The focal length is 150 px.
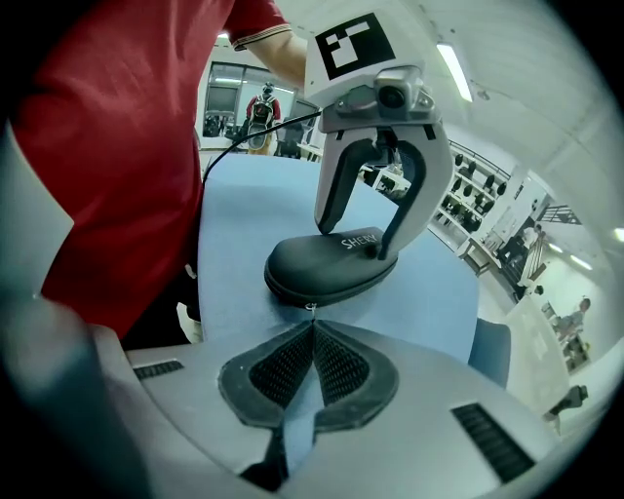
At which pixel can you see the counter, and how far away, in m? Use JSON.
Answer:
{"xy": [244, 210], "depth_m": 0.223}

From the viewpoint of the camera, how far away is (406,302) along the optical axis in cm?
17.4

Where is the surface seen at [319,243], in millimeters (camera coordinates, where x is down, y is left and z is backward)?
(-5, -4, -130)

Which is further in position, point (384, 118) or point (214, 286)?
point (214, 286)

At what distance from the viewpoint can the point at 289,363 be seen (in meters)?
0.077

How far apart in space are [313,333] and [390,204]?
0.555 meters

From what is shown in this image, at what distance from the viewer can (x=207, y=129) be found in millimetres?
2830

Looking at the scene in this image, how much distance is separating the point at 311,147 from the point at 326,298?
2.021 m

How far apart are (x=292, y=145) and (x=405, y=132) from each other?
273.4 cm

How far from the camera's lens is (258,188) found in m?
0.293

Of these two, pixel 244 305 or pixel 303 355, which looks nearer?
pixel 303 355

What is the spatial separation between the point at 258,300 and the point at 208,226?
13.1 centimetres

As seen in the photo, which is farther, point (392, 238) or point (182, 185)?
point (182, 185)

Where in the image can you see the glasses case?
(327, 267)

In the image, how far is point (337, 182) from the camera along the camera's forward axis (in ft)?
0.412

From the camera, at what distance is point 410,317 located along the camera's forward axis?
15.8 centimetres

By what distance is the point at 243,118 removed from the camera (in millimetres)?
3023

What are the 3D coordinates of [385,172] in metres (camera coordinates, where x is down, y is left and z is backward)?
(-1.444, -1.349, -2.470)

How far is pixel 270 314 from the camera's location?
122 mm
